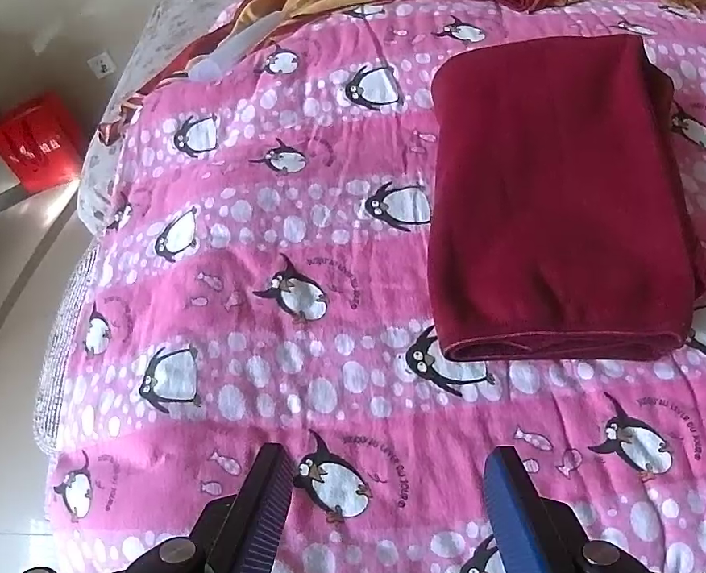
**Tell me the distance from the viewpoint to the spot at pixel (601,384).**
Approx. 280 mm.

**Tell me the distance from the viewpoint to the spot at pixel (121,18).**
Approx. 1184 mm.

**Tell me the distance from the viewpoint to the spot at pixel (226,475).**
Approx. 276 mm.

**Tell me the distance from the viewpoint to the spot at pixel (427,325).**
Approx. 324 mm.

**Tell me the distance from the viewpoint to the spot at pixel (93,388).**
Approx. 341 mm.

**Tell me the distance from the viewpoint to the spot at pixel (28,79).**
Approx. 1252 mm.

